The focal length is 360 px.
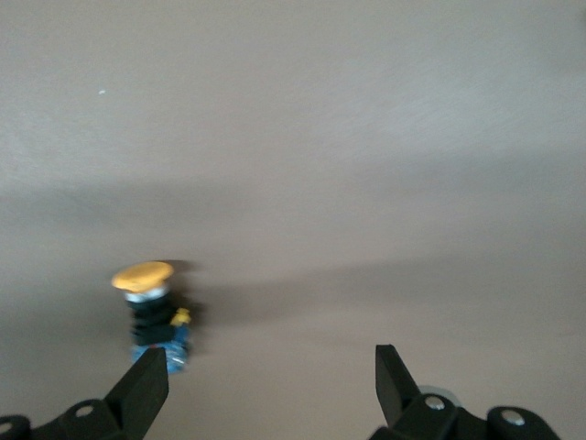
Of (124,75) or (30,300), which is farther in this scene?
(30,300)

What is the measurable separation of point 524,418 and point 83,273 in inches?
11.07

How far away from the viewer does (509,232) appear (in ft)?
0.95

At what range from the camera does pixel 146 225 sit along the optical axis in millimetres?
264

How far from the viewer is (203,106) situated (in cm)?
25.3

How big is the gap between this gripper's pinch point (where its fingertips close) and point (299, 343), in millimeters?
134

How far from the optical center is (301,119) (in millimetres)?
260

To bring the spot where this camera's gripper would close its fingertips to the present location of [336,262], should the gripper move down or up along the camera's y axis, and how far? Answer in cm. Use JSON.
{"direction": "up", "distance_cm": 2.7}

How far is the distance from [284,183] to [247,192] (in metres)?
0.03

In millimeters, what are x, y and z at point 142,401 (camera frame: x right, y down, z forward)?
(-54, 64, 125)

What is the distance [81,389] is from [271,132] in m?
0.25

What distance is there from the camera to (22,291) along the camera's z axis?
0.870 ft

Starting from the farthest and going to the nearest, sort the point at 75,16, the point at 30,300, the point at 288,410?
the point at 288,410
the point at 30,300
the point at 75,16

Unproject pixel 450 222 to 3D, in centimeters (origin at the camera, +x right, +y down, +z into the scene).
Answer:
(12.5, 0.1, 28.3)

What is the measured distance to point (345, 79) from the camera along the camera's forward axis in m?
0.26

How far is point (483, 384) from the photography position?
1.022 feet

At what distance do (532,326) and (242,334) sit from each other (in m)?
0.25

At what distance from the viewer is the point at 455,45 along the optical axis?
0.26m

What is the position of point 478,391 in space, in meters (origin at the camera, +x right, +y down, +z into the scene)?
(0.163, 0.152, 0.312)

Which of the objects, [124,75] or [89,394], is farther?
[89,394]

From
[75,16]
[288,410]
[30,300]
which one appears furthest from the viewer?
[288,410]

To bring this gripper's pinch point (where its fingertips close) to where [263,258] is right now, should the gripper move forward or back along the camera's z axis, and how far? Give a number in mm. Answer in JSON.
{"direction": "forward", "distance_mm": 113}

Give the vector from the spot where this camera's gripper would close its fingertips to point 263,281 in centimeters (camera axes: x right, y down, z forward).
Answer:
(-1.4, -1.2, 11.6)

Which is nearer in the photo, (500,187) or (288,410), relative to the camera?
(500,187)

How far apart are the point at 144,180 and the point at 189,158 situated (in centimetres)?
3.7

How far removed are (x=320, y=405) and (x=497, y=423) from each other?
9.31 inches

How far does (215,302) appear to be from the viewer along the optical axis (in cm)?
27.9
